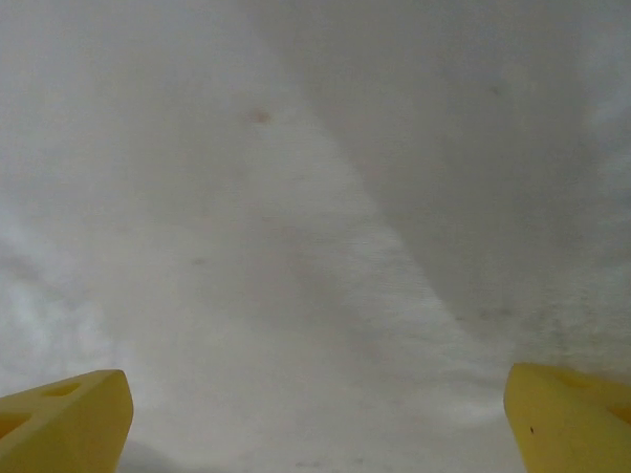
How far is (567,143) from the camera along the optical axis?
3.02 inches

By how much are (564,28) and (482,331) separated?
0.07m

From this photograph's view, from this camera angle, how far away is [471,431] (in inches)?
4.47

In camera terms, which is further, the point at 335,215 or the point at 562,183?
the point at 335,215

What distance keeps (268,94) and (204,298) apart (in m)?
0.07

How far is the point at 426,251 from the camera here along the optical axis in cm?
9.7

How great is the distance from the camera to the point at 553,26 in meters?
0.07

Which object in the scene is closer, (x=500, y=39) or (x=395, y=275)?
(x=500, y=39)

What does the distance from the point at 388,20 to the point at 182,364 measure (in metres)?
0.14

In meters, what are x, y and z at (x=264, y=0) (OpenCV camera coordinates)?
(-0.011, -0.052, 0.089)

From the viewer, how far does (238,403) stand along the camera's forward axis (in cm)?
15.2

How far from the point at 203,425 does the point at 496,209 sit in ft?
0.47

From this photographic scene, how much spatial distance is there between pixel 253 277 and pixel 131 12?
0.08m

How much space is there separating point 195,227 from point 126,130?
35 millimetres

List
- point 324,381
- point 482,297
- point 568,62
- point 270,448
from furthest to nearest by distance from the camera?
point 270,448 > point 324,381 > point 482,297 > point 568,62

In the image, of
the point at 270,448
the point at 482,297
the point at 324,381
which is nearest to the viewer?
the point at 482,297

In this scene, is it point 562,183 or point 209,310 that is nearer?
point 562,183

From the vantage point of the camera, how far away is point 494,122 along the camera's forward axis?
80 mm

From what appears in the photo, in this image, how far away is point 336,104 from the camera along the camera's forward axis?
0.09 metres

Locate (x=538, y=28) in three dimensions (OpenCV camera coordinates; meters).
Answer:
(0.039, -0.037, 0.072)

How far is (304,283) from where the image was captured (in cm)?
11.6

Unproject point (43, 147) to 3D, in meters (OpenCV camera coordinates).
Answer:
(-0.094, -0.031, 0.139)

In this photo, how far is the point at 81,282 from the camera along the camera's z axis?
16.3 cm
